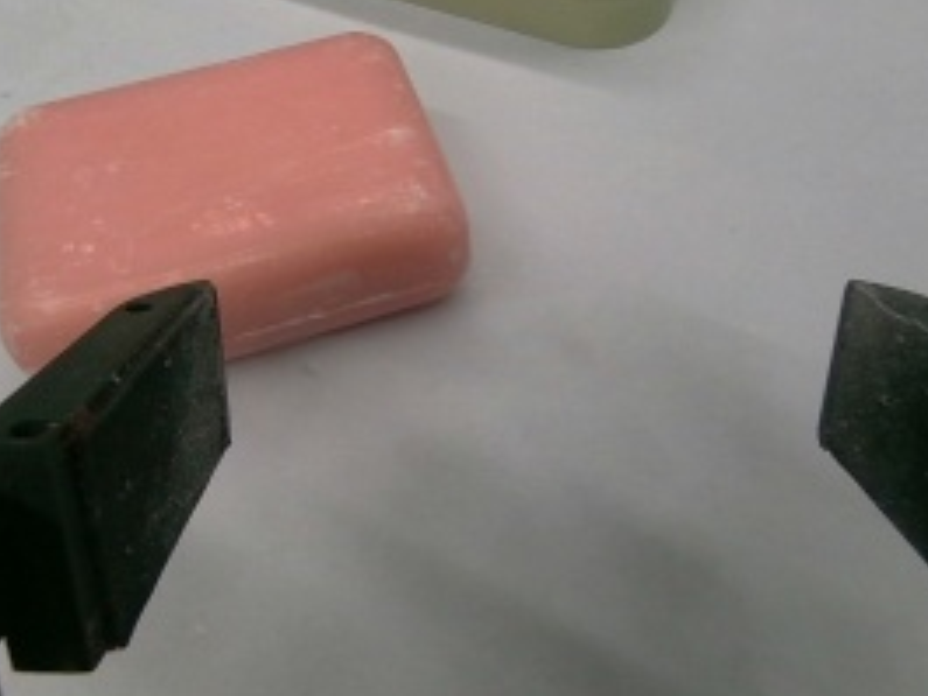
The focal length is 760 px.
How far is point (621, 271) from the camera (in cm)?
15.0
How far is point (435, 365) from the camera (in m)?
0.14
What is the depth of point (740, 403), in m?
0.14
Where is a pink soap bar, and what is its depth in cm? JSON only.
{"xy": [246, 176], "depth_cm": 12.6}
